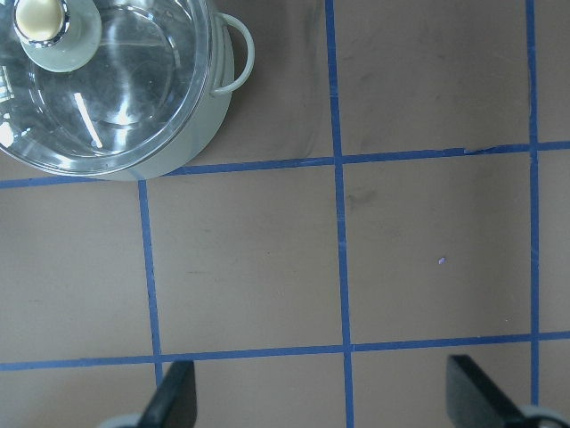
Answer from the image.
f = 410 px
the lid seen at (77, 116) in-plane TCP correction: Left 23 centimetres, up 13 centimetres
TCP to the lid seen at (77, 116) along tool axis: 28 centimetres
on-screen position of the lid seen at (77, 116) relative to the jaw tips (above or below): Above
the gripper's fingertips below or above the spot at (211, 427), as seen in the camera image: Above
